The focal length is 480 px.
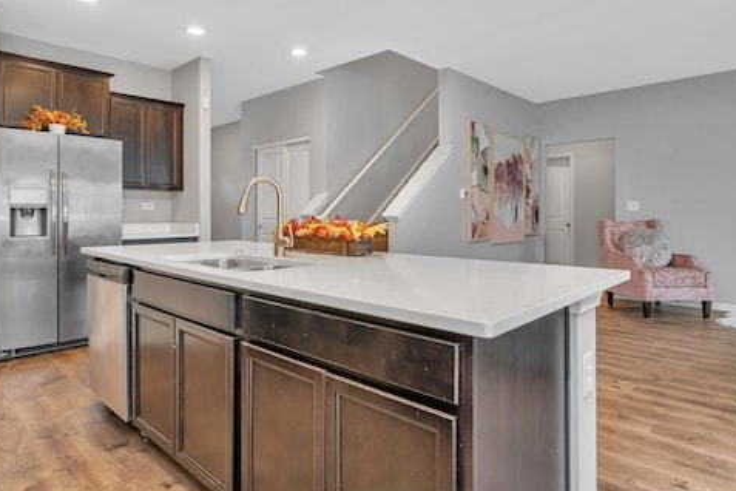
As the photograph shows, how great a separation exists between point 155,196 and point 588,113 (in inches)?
219

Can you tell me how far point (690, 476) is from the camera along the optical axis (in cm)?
221

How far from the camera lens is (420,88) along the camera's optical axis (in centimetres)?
650

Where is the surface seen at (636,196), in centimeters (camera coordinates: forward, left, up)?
(622, -330, 62)

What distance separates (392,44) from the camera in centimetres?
433

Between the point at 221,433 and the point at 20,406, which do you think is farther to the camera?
the point at 20,406

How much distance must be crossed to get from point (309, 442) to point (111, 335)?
1473mm

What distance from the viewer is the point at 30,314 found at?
11.4 feet

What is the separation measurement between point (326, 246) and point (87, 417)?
160 centimetres

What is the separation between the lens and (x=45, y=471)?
1976 mm

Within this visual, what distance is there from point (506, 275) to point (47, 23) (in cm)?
415

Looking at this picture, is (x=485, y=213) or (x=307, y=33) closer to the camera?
(x=307, y=33)

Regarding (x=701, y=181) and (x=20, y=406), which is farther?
(x=701, y=181)

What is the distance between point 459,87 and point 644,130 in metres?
2.51

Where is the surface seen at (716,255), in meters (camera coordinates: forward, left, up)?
(5.74, -3.87, -0.09)

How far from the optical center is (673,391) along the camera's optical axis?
10.5ft

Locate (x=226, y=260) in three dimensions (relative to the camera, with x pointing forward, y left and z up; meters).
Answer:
(2.42, 0.74, -0.07)

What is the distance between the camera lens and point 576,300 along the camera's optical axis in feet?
4.40

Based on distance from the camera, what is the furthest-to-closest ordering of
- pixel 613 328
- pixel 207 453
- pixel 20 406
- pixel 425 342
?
pixel 613 328, pixel 20 406, pixel 207 453, pixel 425 342

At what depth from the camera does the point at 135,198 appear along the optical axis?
479cm

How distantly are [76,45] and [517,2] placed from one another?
153 inches

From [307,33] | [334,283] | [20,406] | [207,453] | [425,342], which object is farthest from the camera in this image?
[307,33]

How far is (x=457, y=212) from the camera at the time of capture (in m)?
5.36
